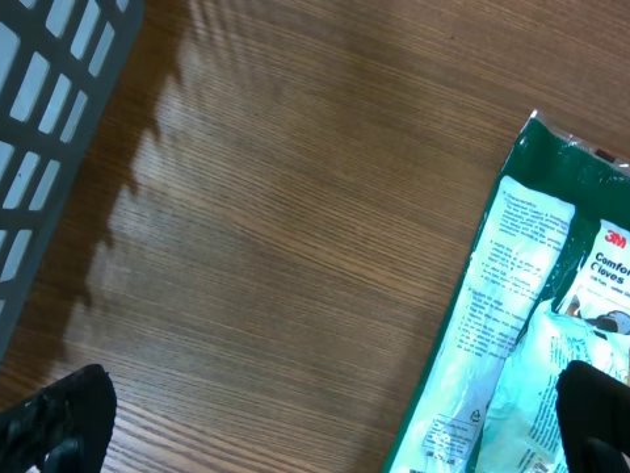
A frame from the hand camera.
Query: Need depth of pixel (24, 334) from the camera. In centimetres, please.
Result: 26.1 centimetres
Query: Need depth of pixel (83, 394) from the camera. In centimetres, please.
Result: 8.2 centimetres
Query: Need depth of pixel (474, 239) from the camera. In centimetres, please.
Result: 27.7 centimetres
Query: Need depth of pixel (589, 358) from the camera. In centimetres, please.
Result: 23.6 centimetres
Query: Need depth of pixel (145, 283) from the camera. In centimetres, please.
Result: 26.6 centimetres
Query: Need depth of pixel (486, 108) from the camera. In centimetres, please.
Result: 28.1 centimetres
Query: Say how far pixel (589, 358) is from pixel (474, 239). In centimetres, please.
Result: 9.6 centimetres
Query: Now find how far pixel (83, 394) is from pixel (486, 108). In centimetres, please.
Result: 28.1 centimetres
